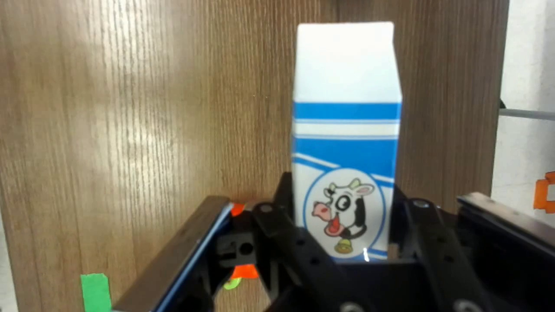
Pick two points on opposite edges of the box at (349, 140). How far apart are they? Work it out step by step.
Real size ≈ 4.0 cm
Endpoints: (292, 138), (397, 143)
Size in pixels = sqrt((397 - 292)^2 + (143 - 138)^2) = 105 px
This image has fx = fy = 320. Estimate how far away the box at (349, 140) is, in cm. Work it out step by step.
Depth = focal length * real size / size in pixels = 320 * 4.0 / 105 = 12.2 cm
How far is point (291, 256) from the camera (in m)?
0.093
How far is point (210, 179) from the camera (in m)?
0.286
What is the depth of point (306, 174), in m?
0.124
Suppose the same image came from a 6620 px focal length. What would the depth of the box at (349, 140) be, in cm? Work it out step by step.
Depth = focal length * real size / size in pixels = 6620 * 4.0 / 105 = 252.2 cm
